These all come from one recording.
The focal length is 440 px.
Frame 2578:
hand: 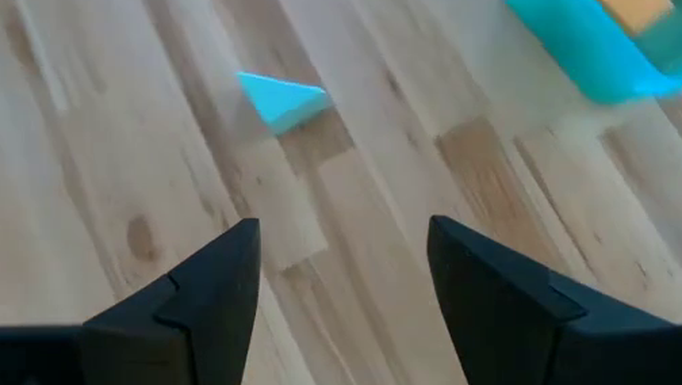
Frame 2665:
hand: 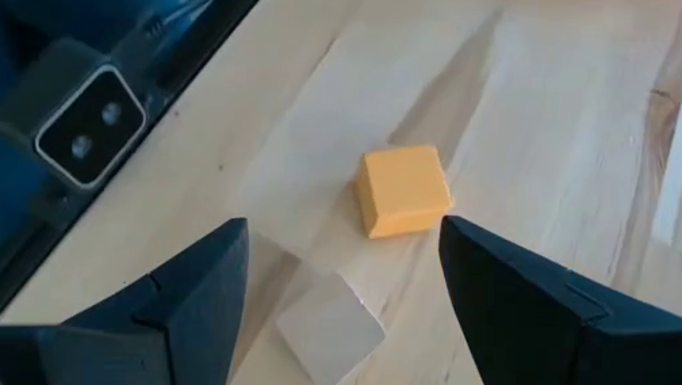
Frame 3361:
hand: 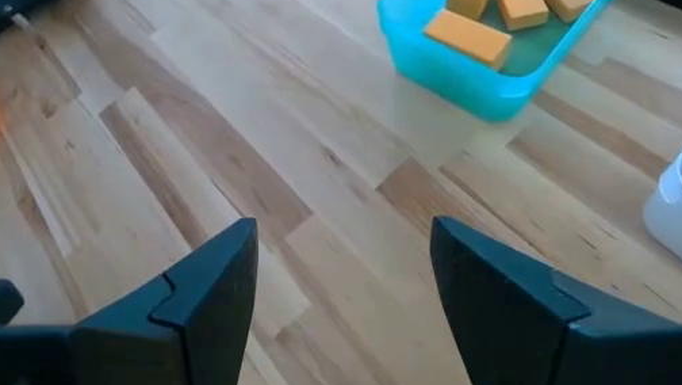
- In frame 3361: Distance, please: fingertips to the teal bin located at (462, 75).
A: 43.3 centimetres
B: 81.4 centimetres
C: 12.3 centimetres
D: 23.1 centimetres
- D
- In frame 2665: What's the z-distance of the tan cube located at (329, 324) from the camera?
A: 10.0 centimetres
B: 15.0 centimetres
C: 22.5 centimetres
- B
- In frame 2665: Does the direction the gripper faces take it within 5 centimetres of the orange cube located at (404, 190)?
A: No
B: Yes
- B
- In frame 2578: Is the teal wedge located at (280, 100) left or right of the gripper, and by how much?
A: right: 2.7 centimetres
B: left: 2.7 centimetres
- B
